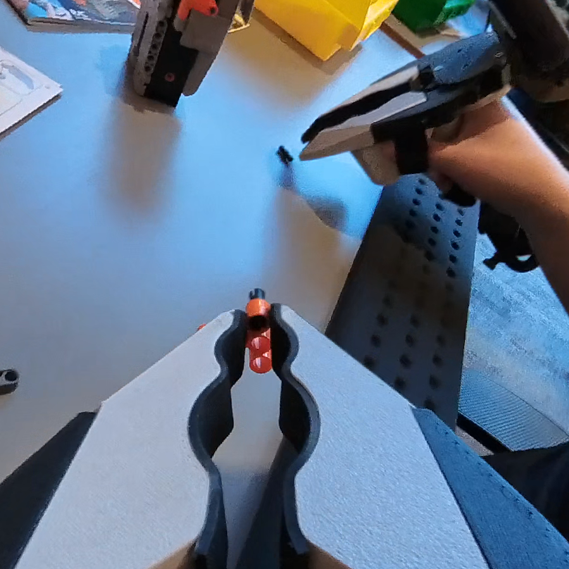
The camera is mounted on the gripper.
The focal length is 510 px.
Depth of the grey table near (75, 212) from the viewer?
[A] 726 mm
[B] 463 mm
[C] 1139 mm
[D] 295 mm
D
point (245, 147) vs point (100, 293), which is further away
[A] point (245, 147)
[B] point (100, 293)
A
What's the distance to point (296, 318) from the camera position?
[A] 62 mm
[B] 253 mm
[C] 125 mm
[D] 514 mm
C
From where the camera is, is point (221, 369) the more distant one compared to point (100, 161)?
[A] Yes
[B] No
B
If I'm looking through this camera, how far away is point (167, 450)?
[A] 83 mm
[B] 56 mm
A
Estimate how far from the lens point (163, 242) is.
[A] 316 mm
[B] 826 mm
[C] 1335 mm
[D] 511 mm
A
